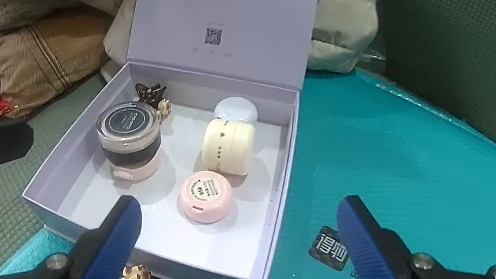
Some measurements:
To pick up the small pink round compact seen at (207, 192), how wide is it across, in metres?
About 0.051 metres.
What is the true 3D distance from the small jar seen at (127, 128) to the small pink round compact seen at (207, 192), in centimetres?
About 9.9 centimetres.
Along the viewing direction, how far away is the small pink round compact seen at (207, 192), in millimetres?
About 273 millimetres.
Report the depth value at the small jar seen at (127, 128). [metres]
About 0.284 metres.
